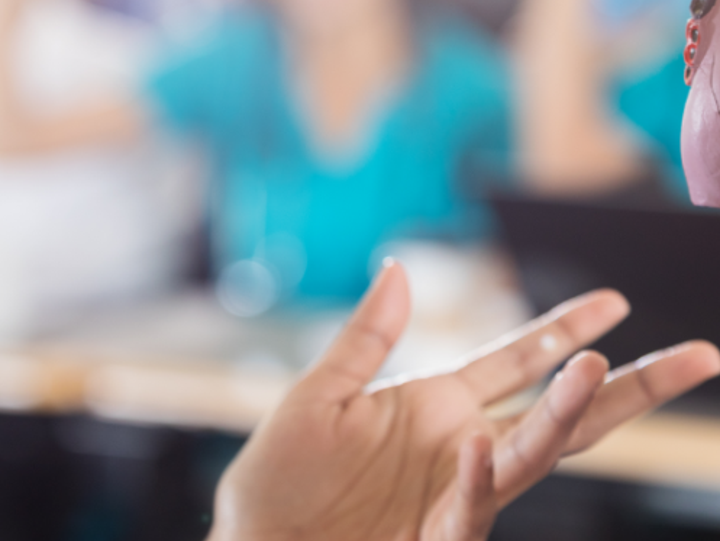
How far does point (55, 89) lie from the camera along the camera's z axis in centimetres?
245

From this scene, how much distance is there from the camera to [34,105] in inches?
94.8

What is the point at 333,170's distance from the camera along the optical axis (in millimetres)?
2295

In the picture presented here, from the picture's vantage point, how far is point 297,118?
231 centimetres

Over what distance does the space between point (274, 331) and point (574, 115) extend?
677mm

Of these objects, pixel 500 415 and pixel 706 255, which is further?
pixel 706 255

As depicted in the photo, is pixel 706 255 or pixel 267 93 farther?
pixel 267 93

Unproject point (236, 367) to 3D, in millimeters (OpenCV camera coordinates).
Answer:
(-179, 141, 1803)

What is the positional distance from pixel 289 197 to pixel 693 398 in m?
0.98

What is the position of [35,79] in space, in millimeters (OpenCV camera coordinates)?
(-646, -382, 2449)

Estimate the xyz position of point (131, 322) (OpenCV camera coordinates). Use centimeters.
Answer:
(-39, 9, 214)

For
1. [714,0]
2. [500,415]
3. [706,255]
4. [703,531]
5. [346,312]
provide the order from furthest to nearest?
[346,312], [703,531], [706,255], [500,415], [714,0]

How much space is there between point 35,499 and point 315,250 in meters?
0.66

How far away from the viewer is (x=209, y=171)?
250 centimetres

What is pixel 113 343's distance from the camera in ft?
6.56

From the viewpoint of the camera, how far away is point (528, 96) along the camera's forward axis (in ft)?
7.69

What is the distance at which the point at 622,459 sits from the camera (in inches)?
60.4

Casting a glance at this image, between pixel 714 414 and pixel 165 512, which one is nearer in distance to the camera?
pixel 714 414

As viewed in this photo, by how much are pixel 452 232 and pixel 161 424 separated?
30.2 inches

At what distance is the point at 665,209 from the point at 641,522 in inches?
24.7

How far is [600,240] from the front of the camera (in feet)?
4.90

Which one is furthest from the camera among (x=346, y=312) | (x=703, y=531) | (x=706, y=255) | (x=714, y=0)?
(x=346, y=312)

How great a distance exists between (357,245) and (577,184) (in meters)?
0.43
